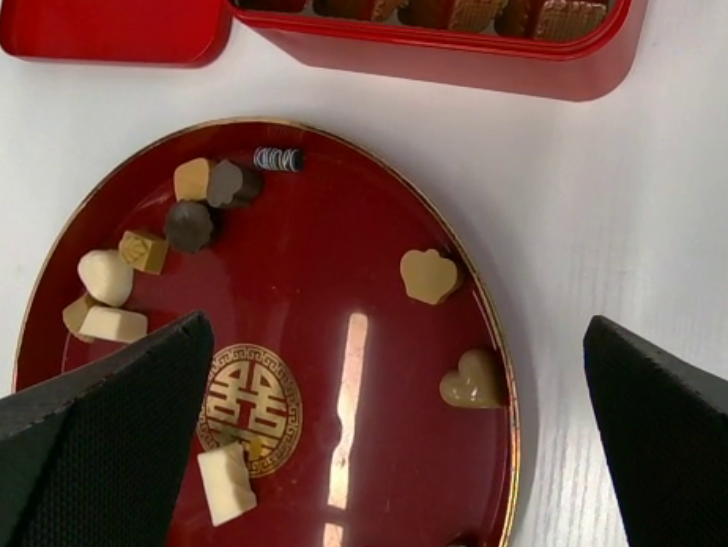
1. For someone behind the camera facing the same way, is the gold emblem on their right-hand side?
no
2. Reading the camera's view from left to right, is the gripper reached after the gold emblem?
yes
